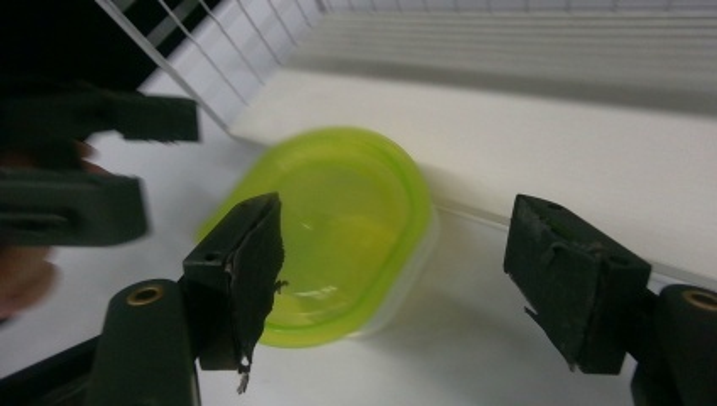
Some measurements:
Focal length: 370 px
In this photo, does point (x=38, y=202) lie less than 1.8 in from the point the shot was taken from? No
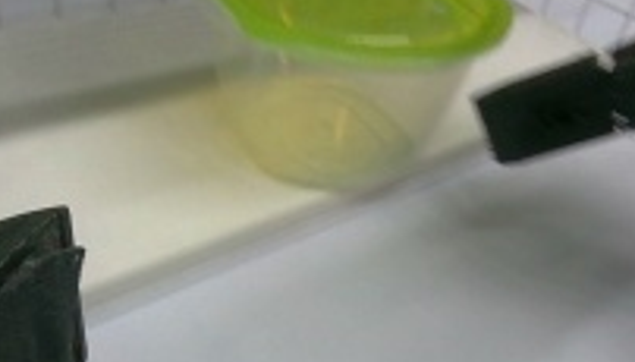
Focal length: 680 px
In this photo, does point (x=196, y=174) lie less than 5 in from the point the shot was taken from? No
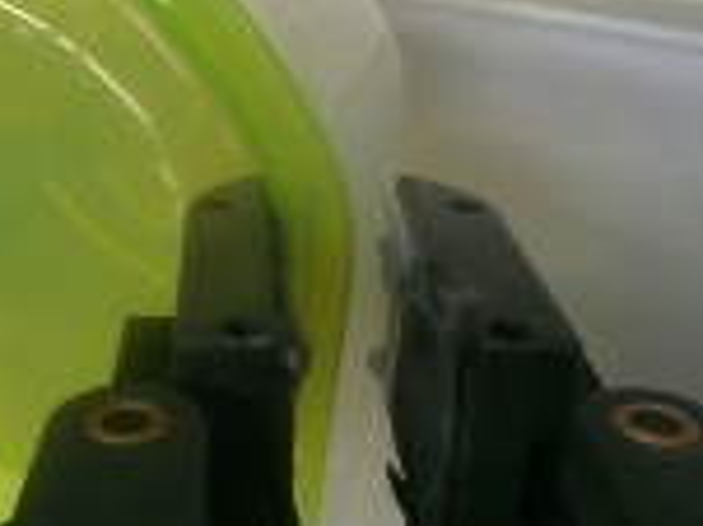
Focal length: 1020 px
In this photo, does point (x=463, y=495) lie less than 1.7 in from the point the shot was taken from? No
